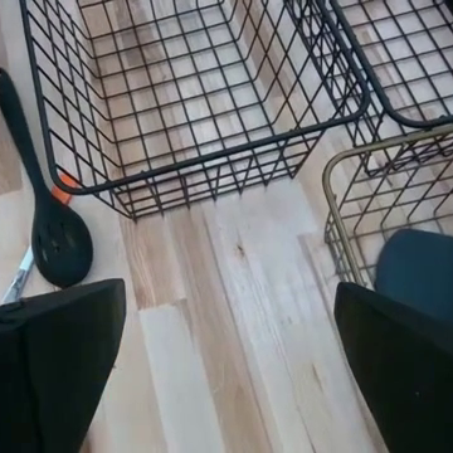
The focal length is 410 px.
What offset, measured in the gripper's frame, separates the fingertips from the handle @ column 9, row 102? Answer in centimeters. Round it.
left: 21; up: 3; forward: 36

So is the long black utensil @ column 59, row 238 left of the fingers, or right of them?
left

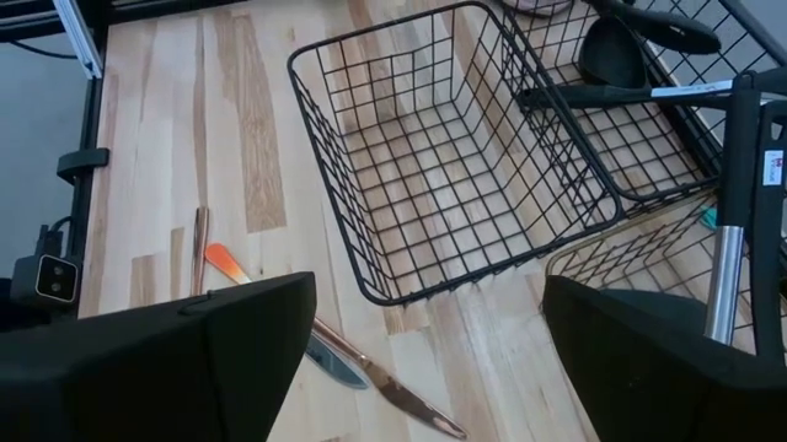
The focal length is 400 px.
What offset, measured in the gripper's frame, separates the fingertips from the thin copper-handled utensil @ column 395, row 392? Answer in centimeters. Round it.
left: 1; down: 23; forward: 21

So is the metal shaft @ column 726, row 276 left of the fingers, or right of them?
right

